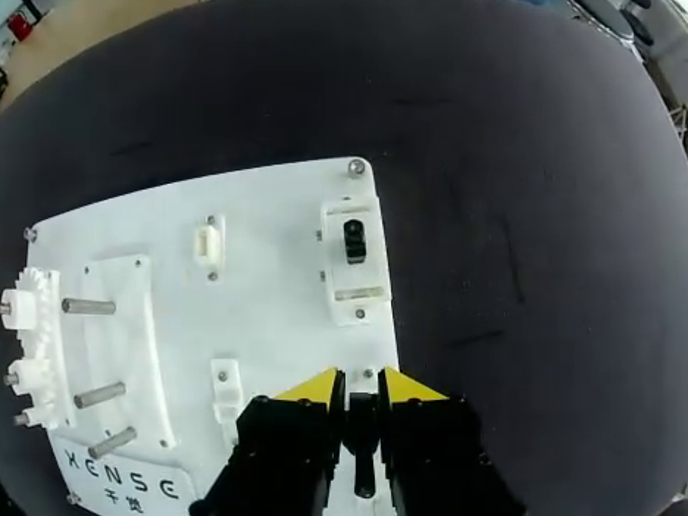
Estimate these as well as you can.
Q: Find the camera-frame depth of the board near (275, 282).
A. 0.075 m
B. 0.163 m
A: B
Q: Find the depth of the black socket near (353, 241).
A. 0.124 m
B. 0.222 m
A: A
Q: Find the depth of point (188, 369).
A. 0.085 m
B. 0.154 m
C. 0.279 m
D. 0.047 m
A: B
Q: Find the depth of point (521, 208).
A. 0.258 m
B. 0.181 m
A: B
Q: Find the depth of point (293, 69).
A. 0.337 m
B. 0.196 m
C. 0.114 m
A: B
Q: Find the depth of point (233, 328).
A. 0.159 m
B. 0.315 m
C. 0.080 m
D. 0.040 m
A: A
